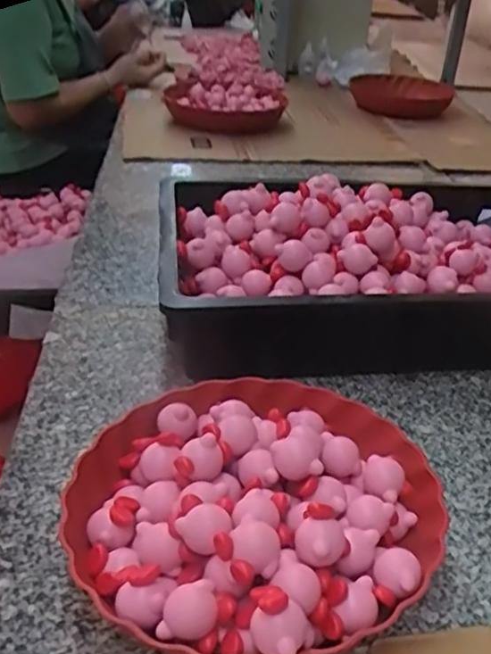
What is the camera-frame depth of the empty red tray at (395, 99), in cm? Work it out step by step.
Edge pixels: (349, 86), (453, 98)
Physical size across the view ≈ 23.9 cm
Size in pixels = √((453 − 349)² + (98 − 86)²) = 105 px
Focal length ≈ 650 px
Distance from the camera = focal length × physical size / size in pixels = 650 × 23.9 / 105 = 148.0 cm
